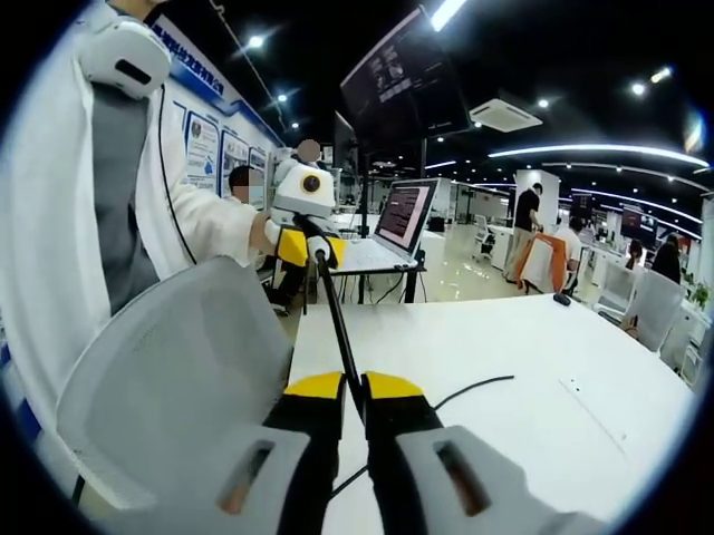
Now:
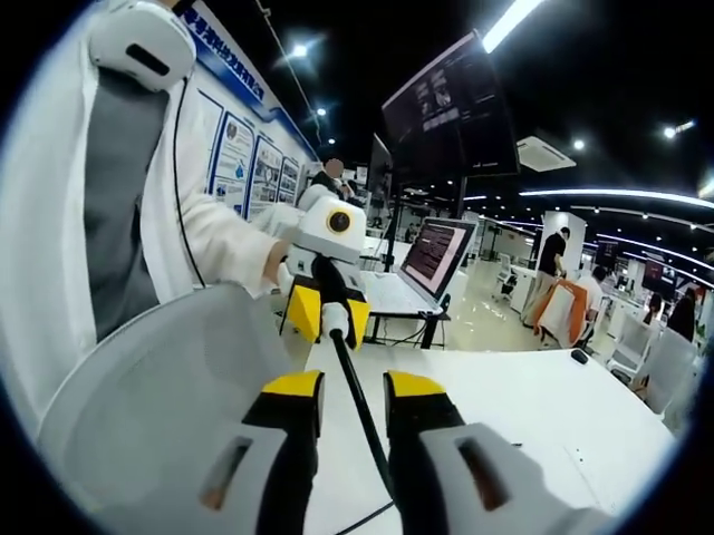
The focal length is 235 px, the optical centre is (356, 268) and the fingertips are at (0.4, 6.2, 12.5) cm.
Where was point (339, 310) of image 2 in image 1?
[320, 240]
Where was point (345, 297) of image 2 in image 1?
[324, 235]
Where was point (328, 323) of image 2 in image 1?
[313, 248]
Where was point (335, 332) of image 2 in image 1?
[319, 253]
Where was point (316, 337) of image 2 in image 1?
[305, 259]
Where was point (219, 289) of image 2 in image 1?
[211, 262]
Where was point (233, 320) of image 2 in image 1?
[227, 289]
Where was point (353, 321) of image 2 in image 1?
[333, 251]
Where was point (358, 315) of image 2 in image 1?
[337, 247]
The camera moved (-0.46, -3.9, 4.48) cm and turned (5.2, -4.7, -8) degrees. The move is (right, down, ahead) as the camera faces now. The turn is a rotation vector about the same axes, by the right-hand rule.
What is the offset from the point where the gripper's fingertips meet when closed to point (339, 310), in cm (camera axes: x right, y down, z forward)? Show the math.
In image 1: (320, 240)
Lens distortion: small
Corrected for the turn = (320, 240) rotated by (-5.2, 4.7, 8) degrees = (342, 258)
Parallax in y = 258 - 310 = -52 px
Pixels from centre = 258 - 268 = -10 px
Depth = (focal length * move down - pixels from centre * move ahead) / parallax = (235 * (-3.9) - (-10) * 4.48) / (-52) = (-916.5 - (-44.8)) / (-52) = -871.7 / (-52) = 16.8 cm
Right of the camera = (x - centre x) * depth / focal length = (339 - 356) * 16.8 / 235 = -1.2 cm
Down from the camera = (y - centre y) * depth / focal length = (310 - 268) * 16.8 / 235 = 3.0 cm
Offset = (right, down, depth) - fingertips = (-1.2, 3.0, 16.8) - (0.4, 6.2, 12.5) = (-1.6, -3.2, 4.3) cm
If I closed now, would that point be between the fingertips? no
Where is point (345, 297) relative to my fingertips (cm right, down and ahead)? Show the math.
In image 1: (324, 235)
Lens distortion: small
Corrected for the turn = (324, 235) rotated by (-5.2, 4.7, 8) degrees = (347, 254)
Parallax in y = 254 - 297 = -43 px
Pixels from centre = 254 - 268 = -14 px
Depth = (focal length * move down - pixels from centre * move ahead) / parallax = (235 * (-3.9) - (-14) * 4.48) / (-43) = (-916.5 - (-62.72)) / (-43) = -853.78 / (-43) = 19.9 cm
Right of the camera = (x - centre x) * depth / focal length = (345 - 356) * 19.9 / 235 = -0.9 cm
Down from the camera = (y - centre y) * depth / focal length = (297 - 268) * 19.9 / 235 = 2.5 cm
Offset = (right, down, depth) - fingertips = (-0.9, 2.5, 19.9) - (0.4, 6.2, 12.5) = (-1.3, -3.7, 7.4) cm
If I closed now, would that point be between the fingertips? no
